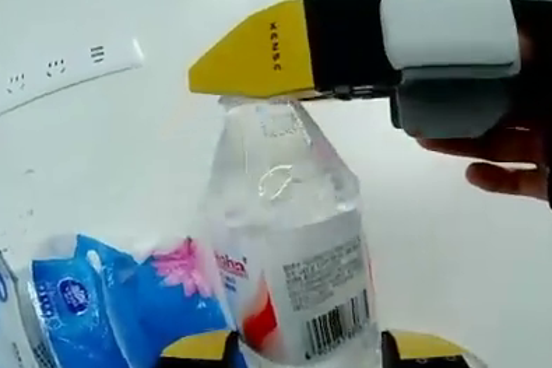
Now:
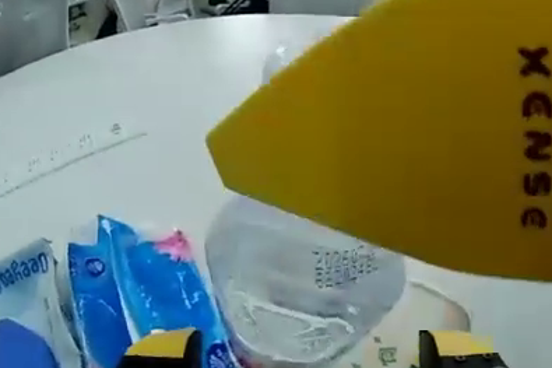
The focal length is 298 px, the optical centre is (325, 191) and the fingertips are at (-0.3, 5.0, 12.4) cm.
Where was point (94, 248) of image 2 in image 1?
[70, 266]
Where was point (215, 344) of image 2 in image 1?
out of view
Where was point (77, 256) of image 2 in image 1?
[47, 280]
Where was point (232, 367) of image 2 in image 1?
out of view
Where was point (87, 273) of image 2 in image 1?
[64, 307]
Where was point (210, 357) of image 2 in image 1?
out of view
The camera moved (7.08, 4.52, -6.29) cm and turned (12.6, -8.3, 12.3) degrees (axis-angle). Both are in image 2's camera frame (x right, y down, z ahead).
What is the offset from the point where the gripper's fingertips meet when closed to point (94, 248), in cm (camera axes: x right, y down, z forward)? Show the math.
Same point in image 1: (70, 266)
Lens distortion: too large to triangulate
Depth ~ 17.2 cm
Right of the camera ~ -17.6 cm
Down from the camera ~ 4.3 cm
Offset = (right, down, depth) - fingertips = (-17.6, 4.3, 17.2) - (-0.3, 5.0, 12.4) = (-17.3, -0.7, 4.8) cm
Between the fingers? no
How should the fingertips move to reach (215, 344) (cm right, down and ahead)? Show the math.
Same point in image 1: out of view, so can't triangulate
Depth ~ 15.3 cm
Right of the camera ~ -6.6 cm
Down from the camera ~ 9.2 cm
Offset = (right, down, depth) - fingertips = (-6.6, 9.2, 15.3) - (-0.3, 5.0, 12.4) = (-6.3, 4.2, 2.9) cm
Between the fingers? no
